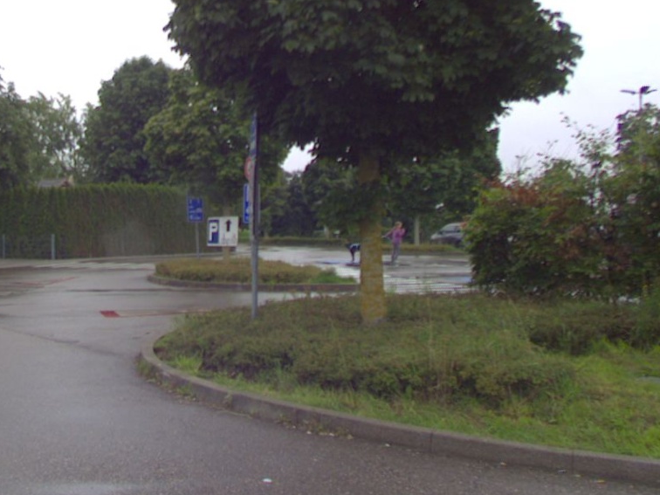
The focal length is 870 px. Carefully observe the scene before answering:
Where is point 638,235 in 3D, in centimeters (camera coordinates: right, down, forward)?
(351, -17, 1149)

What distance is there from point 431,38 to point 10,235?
2930 cm

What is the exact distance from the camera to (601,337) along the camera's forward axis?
9008 mm

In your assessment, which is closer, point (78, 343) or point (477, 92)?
point (477, 92)

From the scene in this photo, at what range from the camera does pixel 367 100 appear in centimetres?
795

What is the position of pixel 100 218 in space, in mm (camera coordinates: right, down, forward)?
(-9591, -1155, 35872)

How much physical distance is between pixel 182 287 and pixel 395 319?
38.8 ft

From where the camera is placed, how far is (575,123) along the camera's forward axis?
11.8 meters

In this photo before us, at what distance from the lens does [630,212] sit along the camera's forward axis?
37.6 ft

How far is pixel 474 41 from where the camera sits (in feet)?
24.6

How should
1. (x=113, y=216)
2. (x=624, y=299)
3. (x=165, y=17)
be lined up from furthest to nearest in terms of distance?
(x=113, y=216) > (x=624, y=299) > (x=165, y=17)

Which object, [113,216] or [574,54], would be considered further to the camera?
[113,216]

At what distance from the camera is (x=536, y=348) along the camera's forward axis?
7309 mm

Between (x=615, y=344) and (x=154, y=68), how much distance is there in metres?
44.7

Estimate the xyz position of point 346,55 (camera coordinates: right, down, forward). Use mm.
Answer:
(116, -1539, 7353)

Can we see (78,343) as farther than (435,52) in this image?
Yes

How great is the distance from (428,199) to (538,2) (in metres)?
34.8

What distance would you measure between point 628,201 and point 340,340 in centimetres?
564

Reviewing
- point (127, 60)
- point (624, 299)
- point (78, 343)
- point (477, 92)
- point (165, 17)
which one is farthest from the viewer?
point (127, 60)

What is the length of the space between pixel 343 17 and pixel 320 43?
0.41m

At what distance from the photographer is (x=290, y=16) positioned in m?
6.82

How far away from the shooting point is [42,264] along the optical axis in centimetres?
3283

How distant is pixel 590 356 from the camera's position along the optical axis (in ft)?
28.7
